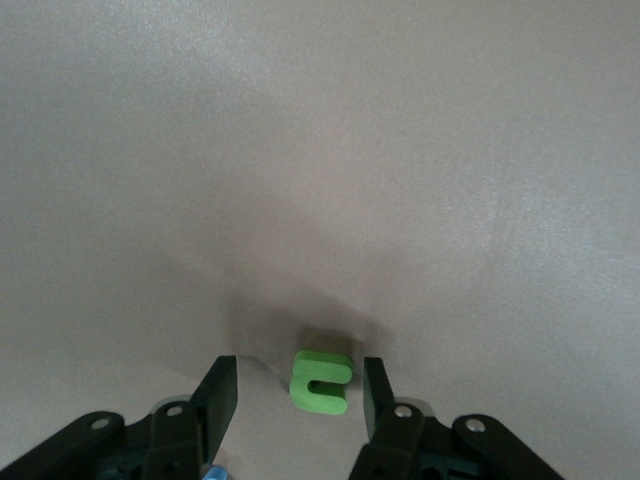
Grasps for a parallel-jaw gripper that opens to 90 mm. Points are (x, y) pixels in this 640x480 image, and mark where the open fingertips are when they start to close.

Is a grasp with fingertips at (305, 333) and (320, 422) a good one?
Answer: Yes

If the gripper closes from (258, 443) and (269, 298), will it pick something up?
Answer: No

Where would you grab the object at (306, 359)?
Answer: [[265, 368], [373, 387]]

